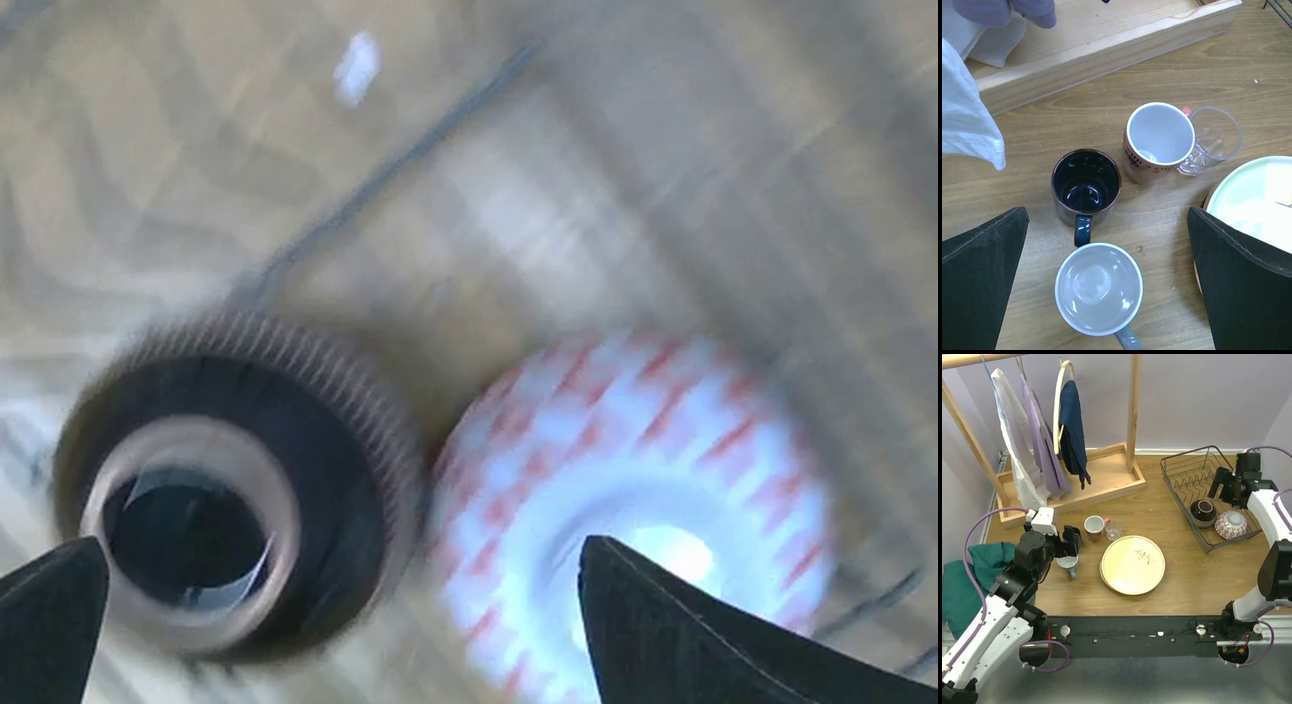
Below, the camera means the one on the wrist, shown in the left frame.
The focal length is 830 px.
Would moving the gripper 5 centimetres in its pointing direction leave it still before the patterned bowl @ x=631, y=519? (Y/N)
N
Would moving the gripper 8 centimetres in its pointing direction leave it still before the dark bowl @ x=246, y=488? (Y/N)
N
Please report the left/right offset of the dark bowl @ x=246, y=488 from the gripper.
That's 0.025 metres to the left.
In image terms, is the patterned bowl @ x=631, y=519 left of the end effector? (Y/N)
N
